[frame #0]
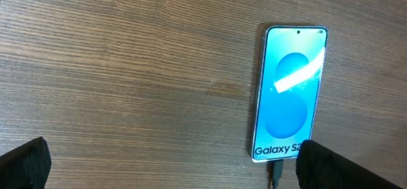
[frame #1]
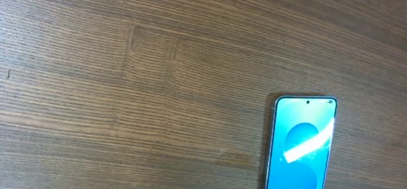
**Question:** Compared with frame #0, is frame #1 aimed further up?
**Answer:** yes

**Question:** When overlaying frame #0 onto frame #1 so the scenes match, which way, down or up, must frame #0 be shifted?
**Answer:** down

